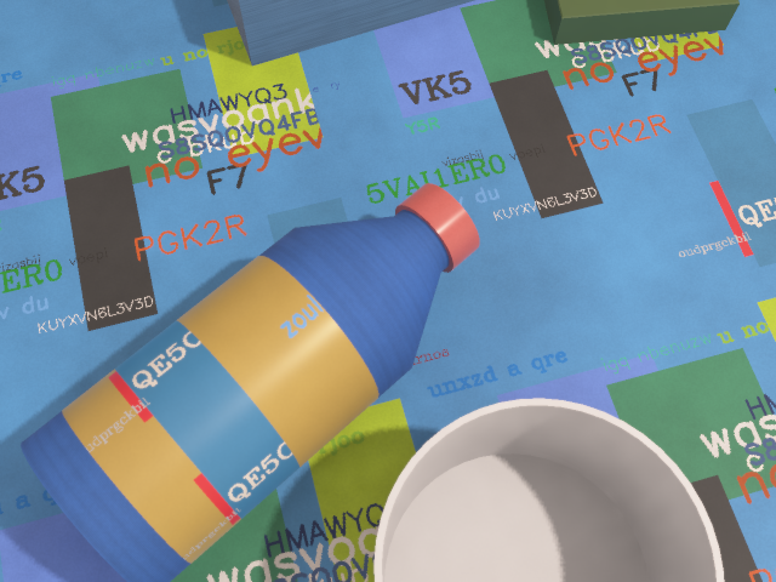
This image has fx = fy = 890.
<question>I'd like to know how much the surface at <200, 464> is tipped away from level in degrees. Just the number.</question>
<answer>33</answer>
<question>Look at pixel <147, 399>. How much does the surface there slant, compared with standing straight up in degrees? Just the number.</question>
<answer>77</answer>
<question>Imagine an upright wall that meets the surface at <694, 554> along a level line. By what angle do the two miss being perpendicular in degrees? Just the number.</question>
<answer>90</answer>
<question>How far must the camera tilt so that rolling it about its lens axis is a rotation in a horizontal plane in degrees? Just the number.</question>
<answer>23</answer>
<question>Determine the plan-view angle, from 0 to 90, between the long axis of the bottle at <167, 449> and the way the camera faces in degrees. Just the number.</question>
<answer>46</answer>
